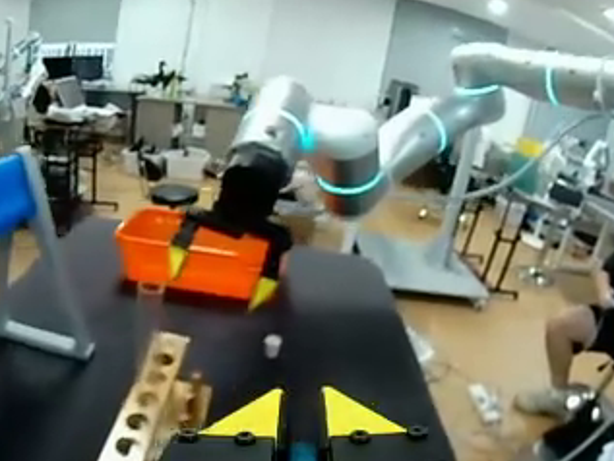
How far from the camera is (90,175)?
3336 mm

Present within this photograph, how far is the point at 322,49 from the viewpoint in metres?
4.95

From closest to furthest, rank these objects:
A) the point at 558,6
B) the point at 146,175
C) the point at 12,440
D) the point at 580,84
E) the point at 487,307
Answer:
1. the point at 12,440
2. the point at 580,84
3. the point at 146,175
4. the point at 487,307
5. the point at 558,6

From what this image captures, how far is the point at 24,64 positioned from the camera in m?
2.96

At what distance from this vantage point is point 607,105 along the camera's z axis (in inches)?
20.86

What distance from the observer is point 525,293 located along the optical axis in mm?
2771

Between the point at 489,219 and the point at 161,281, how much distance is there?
4.42 m

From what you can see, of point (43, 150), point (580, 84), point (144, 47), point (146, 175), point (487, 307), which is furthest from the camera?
point (144, 47)

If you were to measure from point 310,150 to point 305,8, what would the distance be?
495.3 cm

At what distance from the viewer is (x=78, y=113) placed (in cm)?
209.6

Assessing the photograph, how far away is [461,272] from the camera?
266.0cm

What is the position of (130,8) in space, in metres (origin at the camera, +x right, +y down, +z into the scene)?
(-2.350, -3.003, 4.597)

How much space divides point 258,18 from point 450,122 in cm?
482.4

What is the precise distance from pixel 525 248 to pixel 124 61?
5420 mm

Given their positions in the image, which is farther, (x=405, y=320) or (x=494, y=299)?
(x=494, y=299)

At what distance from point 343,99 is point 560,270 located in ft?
11.13

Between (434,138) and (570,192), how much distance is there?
9.827 feet

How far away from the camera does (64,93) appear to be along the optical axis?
2.22 metres

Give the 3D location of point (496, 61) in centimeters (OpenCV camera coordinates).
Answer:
(36.4, -32.6, 68.2)

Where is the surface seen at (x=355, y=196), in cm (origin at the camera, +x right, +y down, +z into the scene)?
(7.5, -5.2, 63.5)

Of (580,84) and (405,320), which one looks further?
(405,320)

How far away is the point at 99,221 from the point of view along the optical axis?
0.88 meters

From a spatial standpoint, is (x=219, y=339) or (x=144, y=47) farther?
(x=144, y=47)
